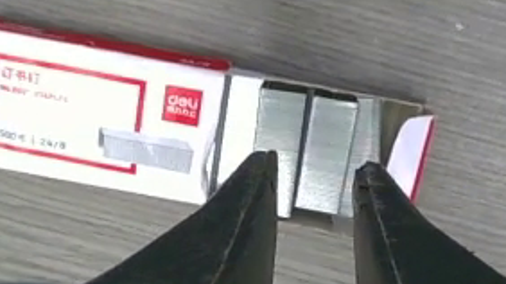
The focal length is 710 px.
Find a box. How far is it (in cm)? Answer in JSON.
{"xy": [74, 108], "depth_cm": 18.7}
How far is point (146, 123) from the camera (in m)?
0.19
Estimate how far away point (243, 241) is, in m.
0.10
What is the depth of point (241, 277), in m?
0.09
